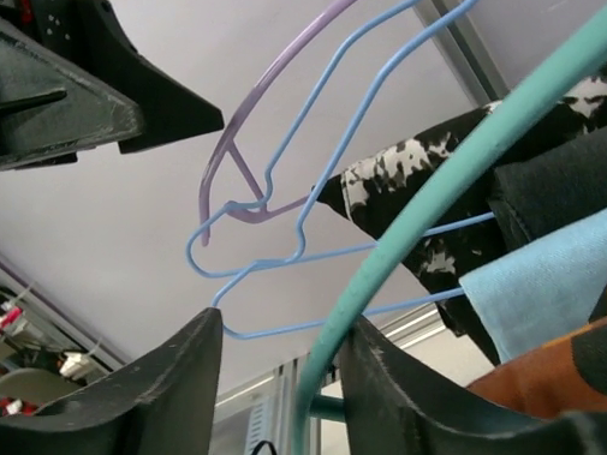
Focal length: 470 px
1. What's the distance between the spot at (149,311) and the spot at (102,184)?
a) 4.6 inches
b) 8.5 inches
b) 8.5 inches
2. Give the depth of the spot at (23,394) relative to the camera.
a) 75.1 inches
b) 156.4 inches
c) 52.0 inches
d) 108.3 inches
a) 75.1 inches
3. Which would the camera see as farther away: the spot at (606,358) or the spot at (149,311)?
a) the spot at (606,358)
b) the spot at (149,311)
b) the spot at (149,311)
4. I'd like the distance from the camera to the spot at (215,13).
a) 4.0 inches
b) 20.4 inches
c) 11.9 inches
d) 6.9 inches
b) 20.4 inches
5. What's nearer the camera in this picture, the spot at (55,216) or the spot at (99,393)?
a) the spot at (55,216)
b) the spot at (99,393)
b) the spot at (99,393)
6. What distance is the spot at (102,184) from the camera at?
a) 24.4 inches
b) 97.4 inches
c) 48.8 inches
a) 24.4 inches
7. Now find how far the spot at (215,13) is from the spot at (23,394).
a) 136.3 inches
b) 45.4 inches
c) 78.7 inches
c) 78.7 inches
